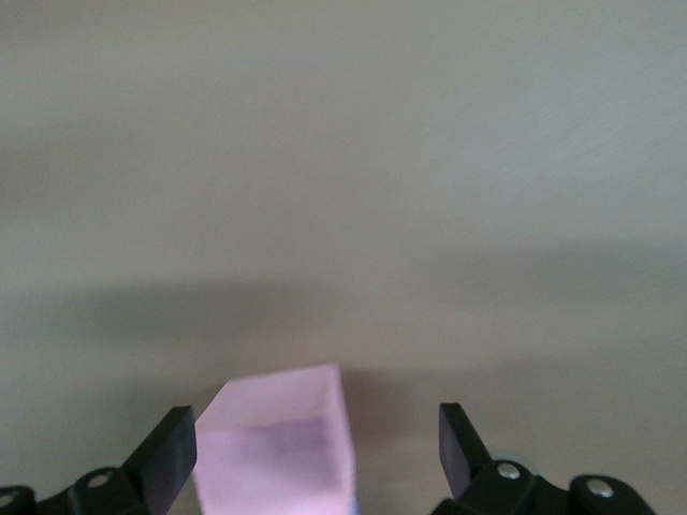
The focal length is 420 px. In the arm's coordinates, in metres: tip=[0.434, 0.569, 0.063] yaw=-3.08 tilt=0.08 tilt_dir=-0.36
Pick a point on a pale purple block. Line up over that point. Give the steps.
Pale purple block: at (274, 440)
Spot straight below the gripper: (318, 410)
Error right in the image ≈ -0.016 m
Error up in the image ≈ -0.008 m
Image right, in the arm's axes = (cos(yaw), sin(yaw)) = (cos(-3.08), sin(-3.08)) = (-0.998, -0.062)
Image up, in the arm's axes = (-sin(yaw), cos(yaw)) = (0.062, -0.998)
Move = error right × image right + error up × image up = -0.016 × (-0.998, -0.062) + (-0.008) × (0.062, -0.998) = (0.015, 0.009) m
Target = tip + move = (0.434, 0.569) + (0.015, 0.009) = (0.449, 0.578) m
Distance to move = √(0.015² + 0.009²) = 0.017 m
Lined up to begin with (within 0.02 m)? 0.017 < 0.02, so yes
